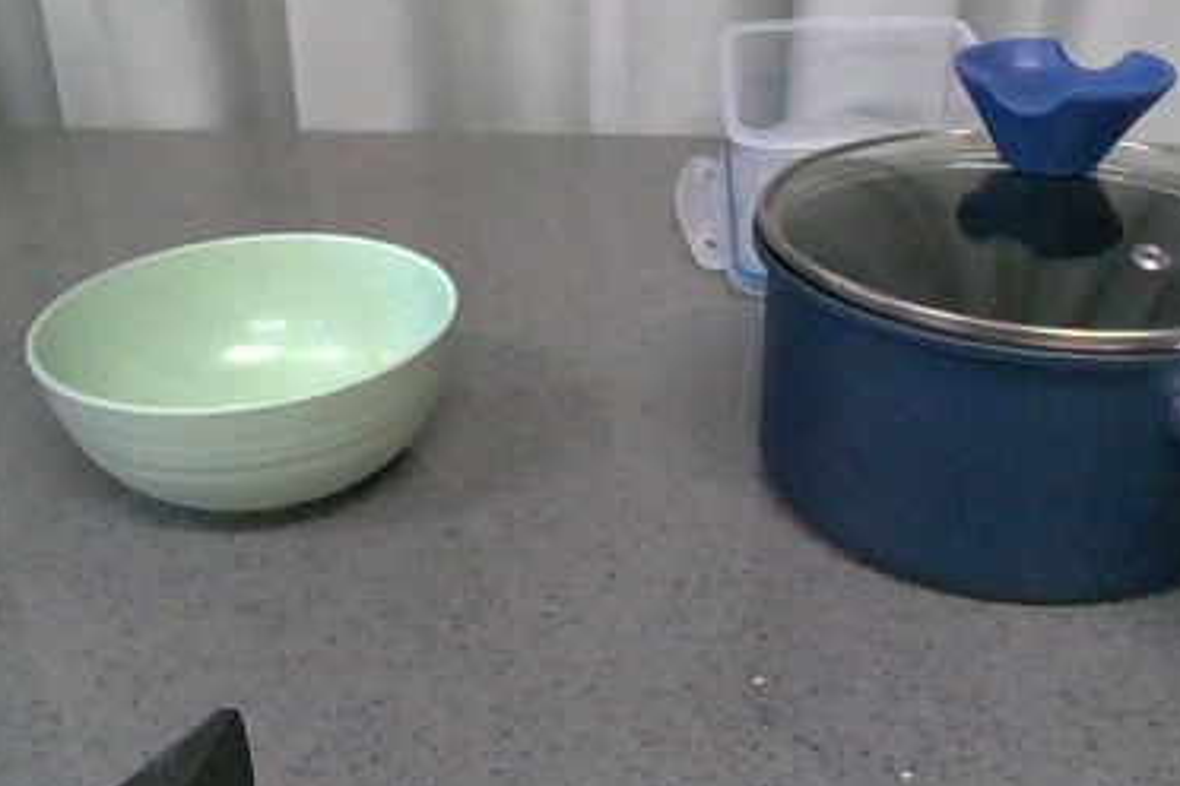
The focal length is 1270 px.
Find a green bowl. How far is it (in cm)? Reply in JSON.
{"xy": [249, 369], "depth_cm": 46.7}
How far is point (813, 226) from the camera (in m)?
0.38
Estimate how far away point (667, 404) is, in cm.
47.2
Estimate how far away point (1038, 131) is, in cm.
35.0
